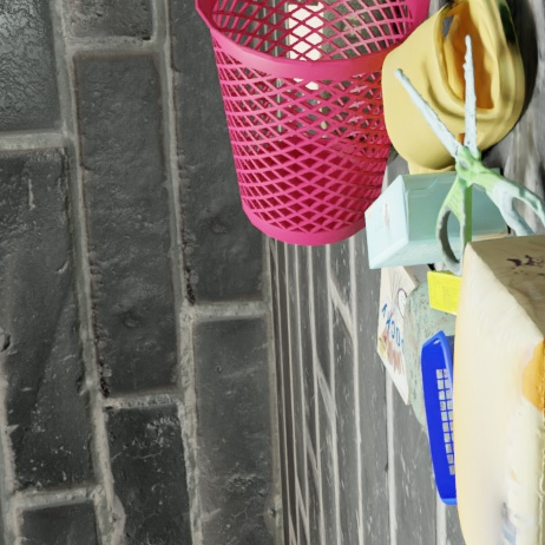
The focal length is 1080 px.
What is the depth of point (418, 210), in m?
0.80
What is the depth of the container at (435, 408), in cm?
75.2
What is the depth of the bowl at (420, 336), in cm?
91.2
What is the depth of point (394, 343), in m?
1.03
